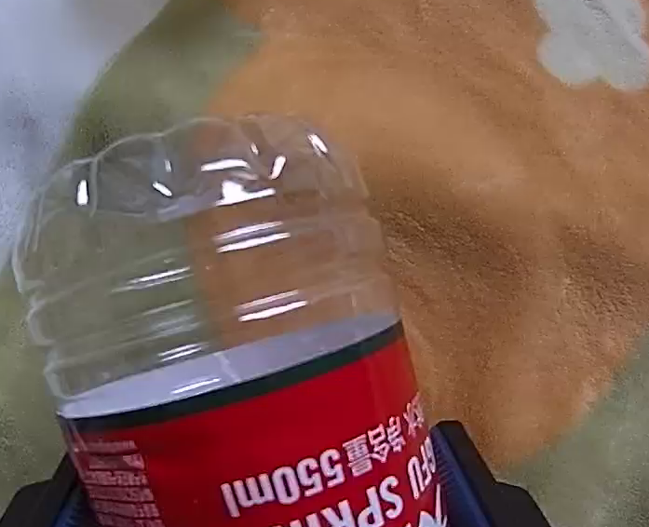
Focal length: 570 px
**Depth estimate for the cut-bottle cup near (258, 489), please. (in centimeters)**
6.8 centimeters

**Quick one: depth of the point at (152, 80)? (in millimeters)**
135 millimeters

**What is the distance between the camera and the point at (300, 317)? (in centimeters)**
7.6 centimeters

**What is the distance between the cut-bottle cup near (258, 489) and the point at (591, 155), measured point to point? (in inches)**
4.3 inches

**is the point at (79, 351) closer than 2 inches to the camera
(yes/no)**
no

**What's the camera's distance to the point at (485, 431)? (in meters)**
0.120 meters

